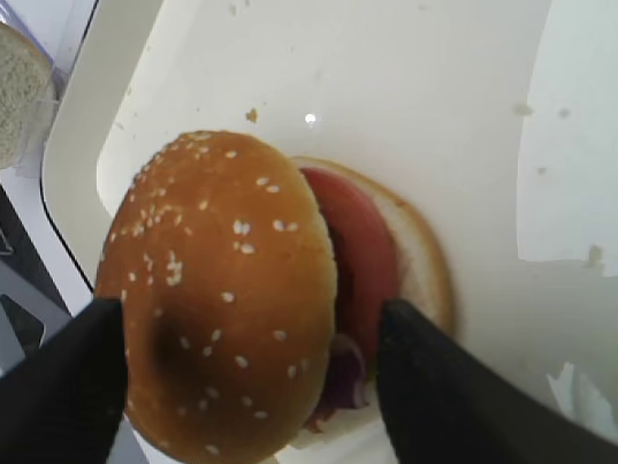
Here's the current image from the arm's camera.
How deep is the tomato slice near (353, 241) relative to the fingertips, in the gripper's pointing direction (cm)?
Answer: The tomato slice near (353, 241) is 3.6 centimetres ahead.
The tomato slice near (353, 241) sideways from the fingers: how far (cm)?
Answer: From here, 2.7 centimetres right.
